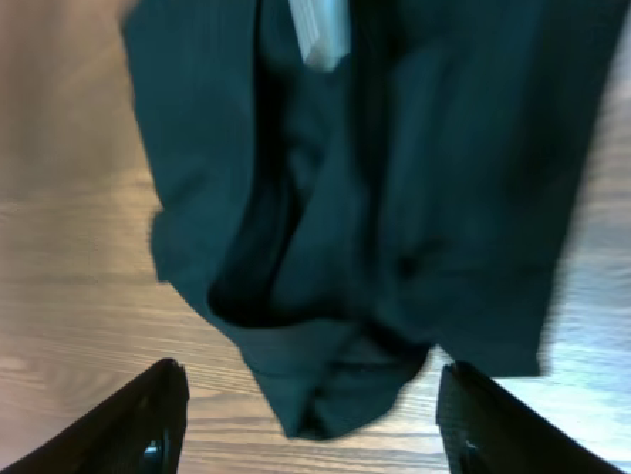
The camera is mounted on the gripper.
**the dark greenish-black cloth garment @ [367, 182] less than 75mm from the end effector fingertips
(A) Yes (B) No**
B

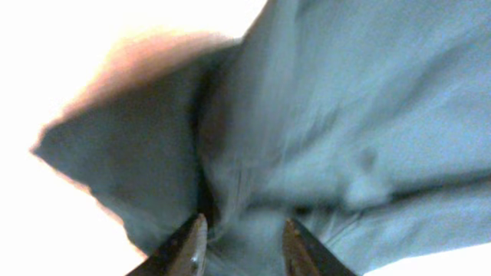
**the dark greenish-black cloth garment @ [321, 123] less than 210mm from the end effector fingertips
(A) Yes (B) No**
A

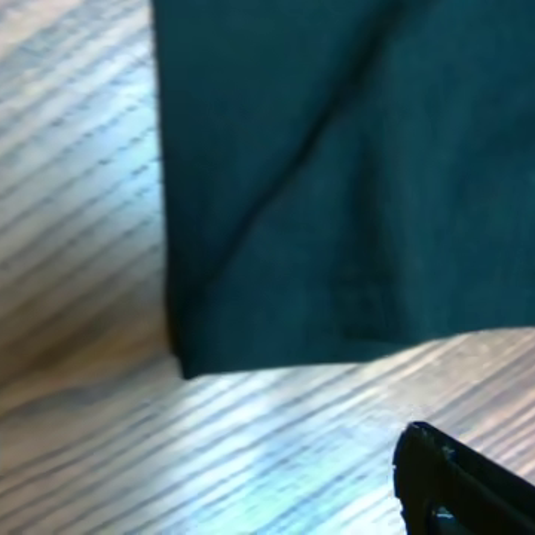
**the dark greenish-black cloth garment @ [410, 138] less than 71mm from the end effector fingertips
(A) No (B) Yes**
A

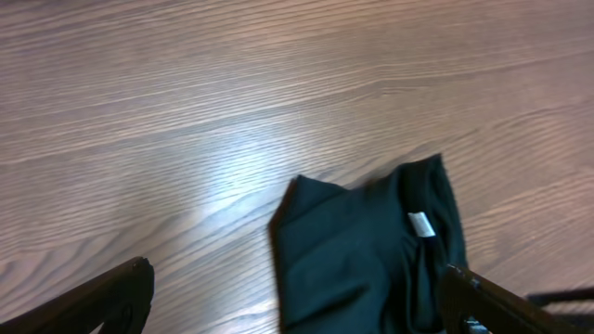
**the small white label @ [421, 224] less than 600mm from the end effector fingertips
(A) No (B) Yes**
B

